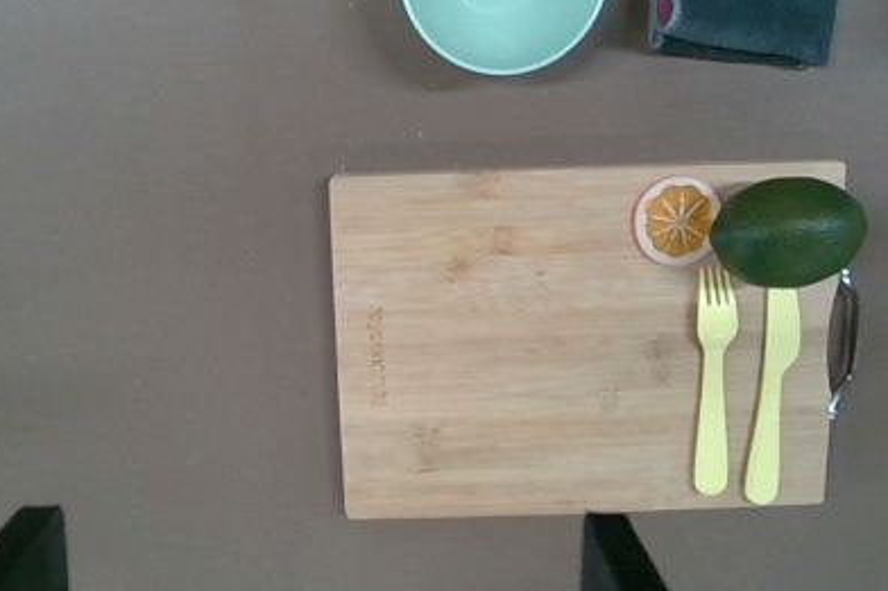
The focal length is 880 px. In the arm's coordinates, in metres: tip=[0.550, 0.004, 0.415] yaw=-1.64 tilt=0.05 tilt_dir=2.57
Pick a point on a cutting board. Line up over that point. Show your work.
Cutting board: pixel (517, 356)
Going straight down, the gripper lands at: (382, 207)
Error right in the image ≈ 0.089 m
Error up in the image ≈ -0.100 m
Image right, in the arm's axes = (cos(yaw), sin(yaw)) = (cos(-1.64), sin(-1.64)) = (-0.069, -0.998)
Image up, in the arm's axes = (-sin(yaw), cos(yaw)) = (0.998, -0.069)
Move = error right * image right + error up * image up = 0.089 * (-0.069, -0.998) + (-0.100) * (0.998, -0.069) = (-0.106, -0.082) m
Target = tip + move = (0.550, 0.004) + (-0.106, -0.082) = (0.444, -0.078) m
Length of the move = sqrt((-0.106)^2 + (-0.082)^2) = 0.134 m
Already lined up (within 0.02 m)? 0.134 >= 0.02, so no
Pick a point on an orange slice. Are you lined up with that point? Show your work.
Orange slice: pixel (673, 211)
Going straight down, the gripper lands at: (382, 207)
Error right in the image ≈ 0.186 m
Error up in the image ≈ -0.003 m
Image right, in the arm's axes = (cos(yaw), sin(yaw)) = (cos(-1.64), sin(-1.64)) = (-0.069, -0.998)
Image up, in the arm's axes = (-sin(yaw), cos(yaw)) = (0.998, -0.069)
Move = error right * image right + error up * image up = 0.186 * (-0.069, -0.998) + (-0.003) * (0.998, -0.069) = (-0.016, -0.185) m
Target = tip + move = (0.550, 0.004) + (-0.016, -0.185) = (0.534, -0.181) m
Length of the move = sqrt((-0.016)^2 + (-0.185)^2) = 0.186 m
Lined up (within 0.02 m)? 0.186 >= 0.02, so no
